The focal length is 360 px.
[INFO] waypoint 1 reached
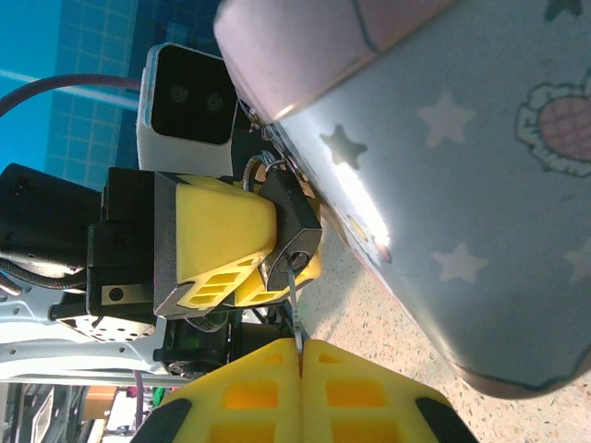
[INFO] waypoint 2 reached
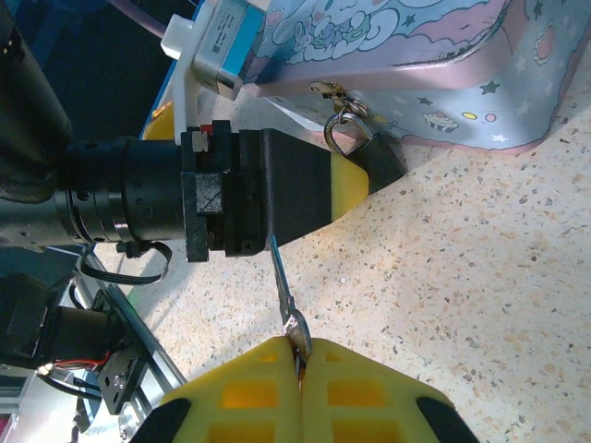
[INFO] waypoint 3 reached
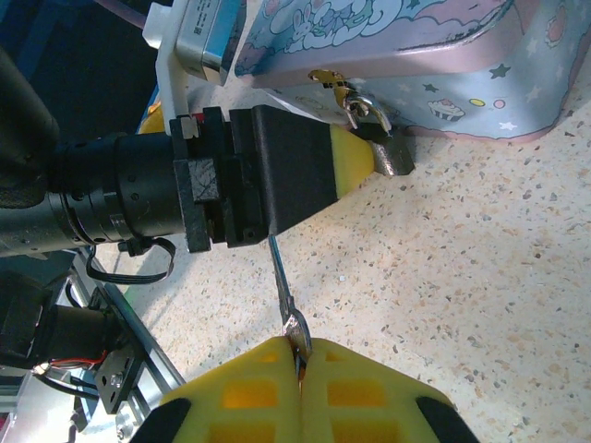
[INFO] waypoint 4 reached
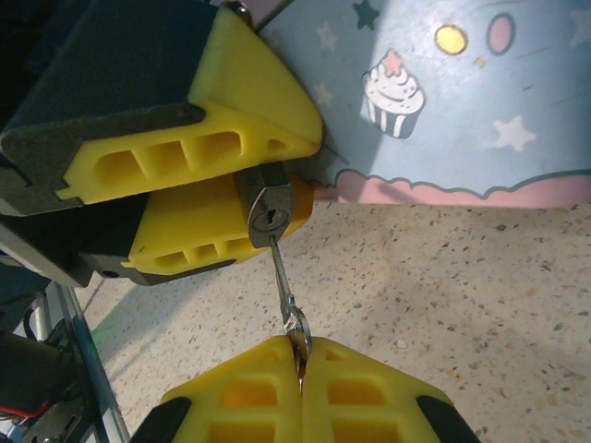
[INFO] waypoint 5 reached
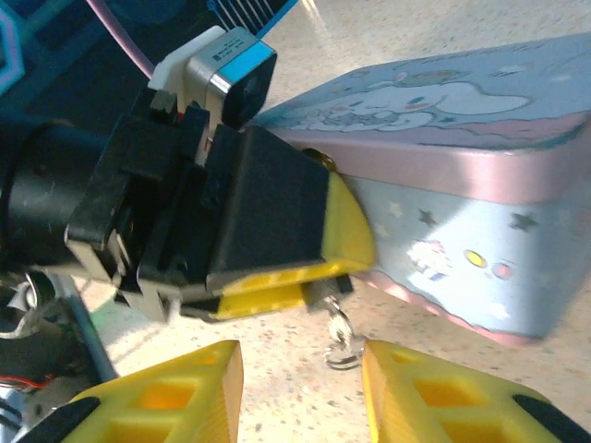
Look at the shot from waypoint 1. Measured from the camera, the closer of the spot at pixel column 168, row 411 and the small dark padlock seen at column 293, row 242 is the spot at pixel column 168, row 411.
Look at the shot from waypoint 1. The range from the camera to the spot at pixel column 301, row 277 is 14.2 cm.
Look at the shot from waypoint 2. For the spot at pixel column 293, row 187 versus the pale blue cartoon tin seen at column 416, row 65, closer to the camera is the pale blue cartoon tin seen at column 416, row 65.
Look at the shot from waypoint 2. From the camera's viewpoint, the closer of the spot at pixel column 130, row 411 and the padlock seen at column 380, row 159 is the padlock seen at column 380, row 159.
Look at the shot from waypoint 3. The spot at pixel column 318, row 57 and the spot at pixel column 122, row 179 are 10.5 cm apart.
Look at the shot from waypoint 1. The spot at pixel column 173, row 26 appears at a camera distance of 63.7 cm.
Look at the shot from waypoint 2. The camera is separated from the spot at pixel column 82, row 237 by 17.9 cm.
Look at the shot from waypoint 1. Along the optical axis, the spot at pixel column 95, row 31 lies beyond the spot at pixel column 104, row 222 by 44.4 cm.
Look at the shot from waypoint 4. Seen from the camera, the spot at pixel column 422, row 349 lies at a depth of 14.0 cm.
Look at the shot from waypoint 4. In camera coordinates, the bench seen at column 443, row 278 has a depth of 15.1 cm.
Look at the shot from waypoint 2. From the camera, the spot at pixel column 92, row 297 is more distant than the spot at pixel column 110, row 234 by 35.7 cm.
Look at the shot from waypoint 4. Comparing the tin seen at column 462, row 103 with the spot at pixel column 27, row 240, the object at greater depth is the spot at pixel column 27, row 240.
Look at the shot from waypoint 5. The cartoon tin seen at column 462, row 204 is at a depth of 10.5 cm.
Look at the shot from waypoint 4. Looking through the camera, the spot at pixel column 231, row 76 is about 8.0 cm away.
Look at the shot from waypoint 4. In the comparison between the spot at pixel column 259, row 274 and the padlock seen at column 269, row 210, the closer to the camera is the padlock seen at column 269, row 210.
